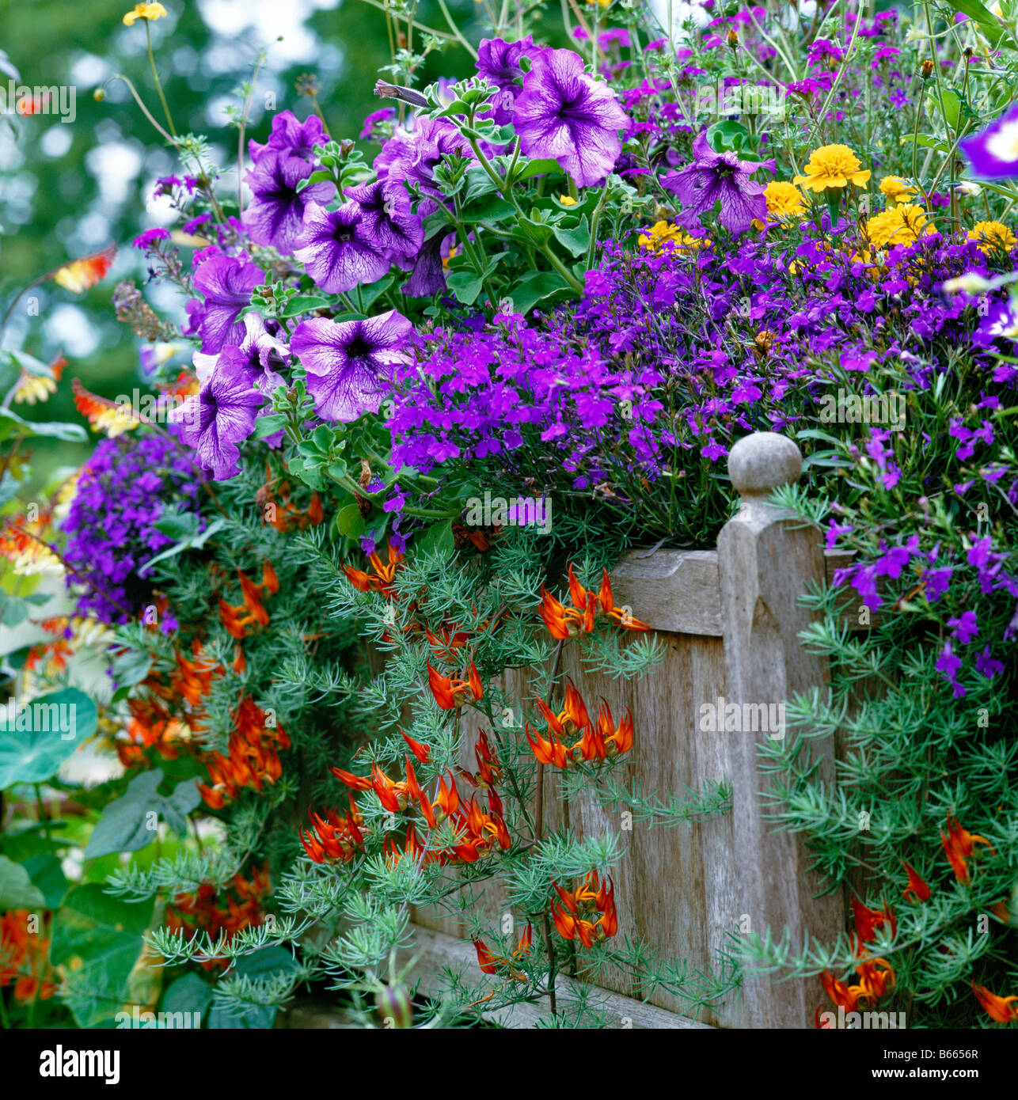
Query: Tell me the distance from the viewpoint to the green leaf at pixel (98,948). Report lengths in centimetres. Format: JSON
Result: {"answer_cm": 105.8}
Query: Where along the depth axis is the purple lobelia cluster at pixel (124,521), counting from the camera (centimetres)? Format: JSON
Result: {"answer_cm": 111.9}
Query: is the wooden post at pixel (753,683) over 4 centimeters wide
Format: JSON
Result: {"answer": true}
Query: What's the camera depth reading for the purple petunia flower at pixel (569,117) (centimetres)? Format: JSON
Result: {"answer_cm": 86.3}
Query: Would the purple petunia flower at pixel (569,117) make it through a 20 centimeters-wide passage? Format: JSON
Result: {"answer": true}
